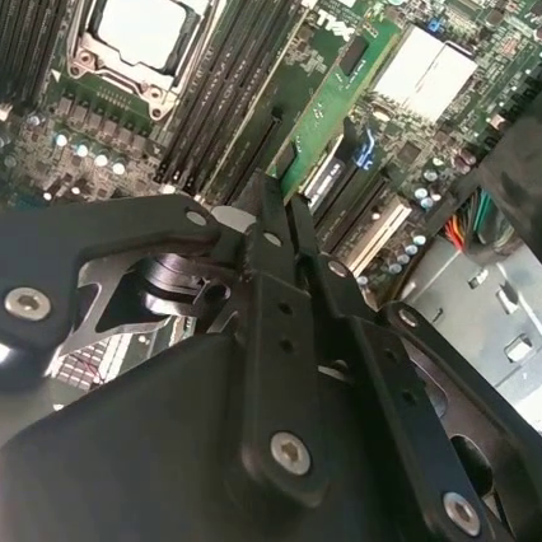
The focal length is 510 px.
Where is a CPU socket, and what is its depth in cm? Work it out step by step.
Location: (149, 6)
Edge pixels: (78, 6), (206, 44)
Span in the image = √((206 − 78)² + (44 − 6)²) = 134 px
Physical span ≈ 7.6 cm
Distance from the camera = focal length × physical span ÷ span in the image = 510 × 7.6 ÷ 134 = 28.9 cm
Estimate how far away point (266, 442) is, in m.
0.065
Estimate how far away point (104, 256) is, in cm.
9.4
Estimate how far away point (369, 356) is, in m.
0.093
